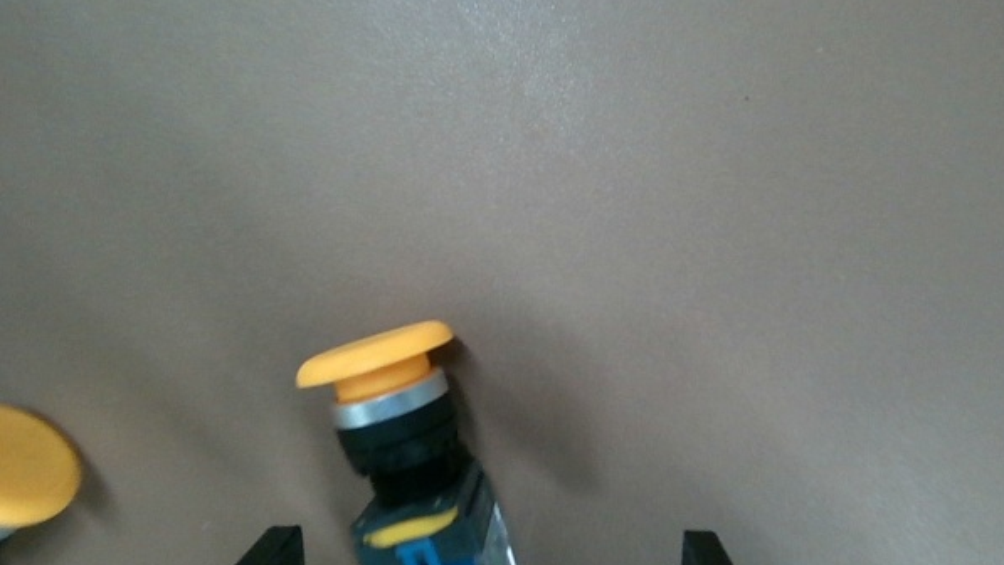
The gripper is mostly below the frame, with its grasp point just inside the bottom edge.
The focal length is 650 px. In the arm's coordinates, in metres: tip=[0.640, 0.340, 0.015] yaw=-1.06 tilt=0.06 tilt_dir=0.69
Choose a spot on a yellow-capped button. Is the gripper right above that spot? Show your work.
Yellow-capped button: at (412, 491)
Spot straight below the gripper: (499, 545)
Error right in the image ≈ -0.019 m
Error up in the image ≈ 0.017 m
Image right, in the arm's axes = (cos(yaw), sin(yaw)) = (cos(-1.06), sin(-1.06)) = (0.489, -0.872)
Image up, in the arm's axes = (-sin(yaw), cos(yaw)) = (0.872, 0.489)
Move = error right * image right + error up * image up = -0.019 * (0.489, -0.872) + 0.017 * (0.872, 0.489) = (0.006, 0.025) m
New position = tip + move = (0.640, 0.340) + (0.006, 0.025) = (0.646, 0.365) m
Distance to move = sqrt(0.006^2 + 0.025^2) = 0.026 m
Lined up (within 0.02 m)? 0.026 >= 0.02, so no
